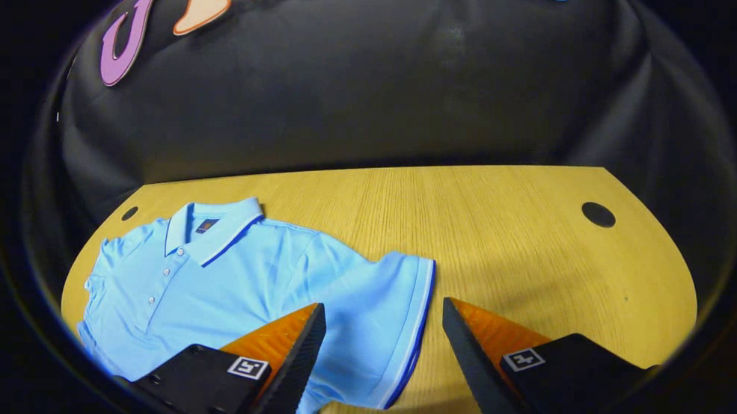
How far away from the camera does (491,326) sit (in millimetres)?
97

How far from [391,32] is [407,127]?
6.37 inches

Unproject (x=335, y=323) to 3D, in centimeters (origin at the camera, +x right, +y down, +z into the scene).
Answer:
(-2.6, 10.0, 16.0)

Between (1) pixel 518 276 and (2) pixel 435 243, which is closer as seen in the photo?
(1) pixel 518 276

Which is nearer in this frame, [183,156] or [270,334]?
[270,334]

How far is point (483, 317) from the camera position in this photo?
0.108m

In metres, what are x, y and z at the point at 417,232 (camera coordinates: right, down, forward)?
(0.049, 0.030, 0.240)

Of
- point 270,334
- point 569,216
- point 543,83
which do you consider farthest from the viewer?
point 543,83

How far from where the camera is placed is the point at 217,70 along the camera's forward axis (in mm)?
261

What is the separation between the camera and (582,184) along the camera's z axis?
27.3 centimetres

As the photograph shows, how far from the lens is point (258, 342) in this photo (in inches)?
3.53

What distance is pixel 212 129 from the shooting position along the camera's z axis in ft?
1.099

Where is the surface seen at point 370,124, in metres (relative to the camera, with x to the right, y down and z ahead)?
(0.002, -0.136, 0.330)

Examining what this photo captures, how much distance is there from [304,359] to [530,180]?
0.370m

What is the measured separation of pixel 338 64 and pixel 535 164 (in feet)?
1.256

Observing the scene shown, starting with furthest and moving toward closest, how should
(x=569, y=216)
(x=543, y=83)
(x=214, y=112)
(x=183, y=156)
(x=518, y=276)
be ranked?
1. (x=183, y=156)
2. (x=214, y=112)
3. (x=543, y=83)
4. (x=569, y=216)
5. (x=518, y=276)

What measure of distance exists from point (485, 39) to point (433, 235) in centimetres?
31.0

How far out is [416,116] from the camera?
31.7cm

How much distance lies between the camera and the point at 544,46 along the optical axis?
0.683 feet

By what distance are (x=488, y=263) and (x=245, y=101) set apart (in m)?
0.403

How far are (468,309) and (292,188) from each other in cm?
30.4

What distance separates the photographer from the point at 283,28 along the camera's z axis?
0.226 meters

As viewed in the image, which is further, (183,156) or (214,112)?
(183,156)
